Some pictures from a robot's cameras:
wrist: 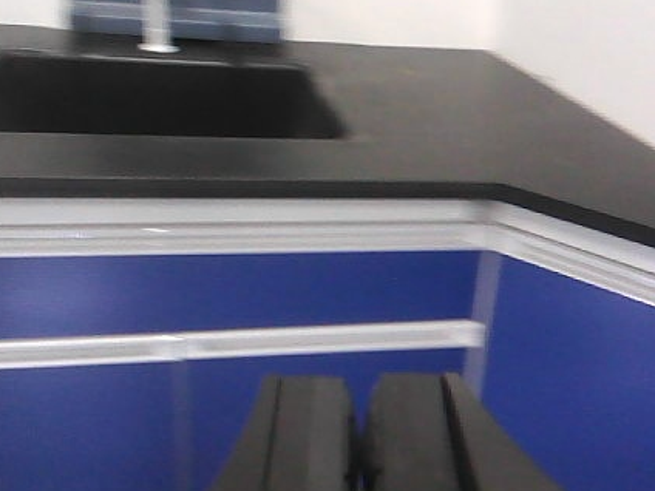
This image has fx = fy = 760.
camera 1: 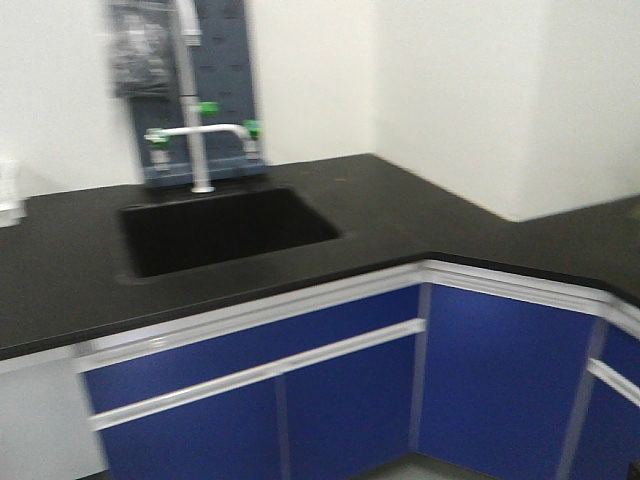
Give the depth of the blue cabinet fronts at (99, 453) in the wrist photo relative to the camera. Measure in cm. 95.2
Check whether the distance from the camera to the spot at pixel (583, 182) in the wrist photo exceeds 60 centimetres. yes
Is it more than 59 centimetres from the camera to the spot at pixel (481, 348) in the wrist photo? yes
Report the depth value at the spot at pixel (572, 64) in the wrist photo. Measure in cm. 126.7
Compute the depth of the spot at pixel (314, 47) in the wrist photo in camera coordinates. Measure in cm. 148.8
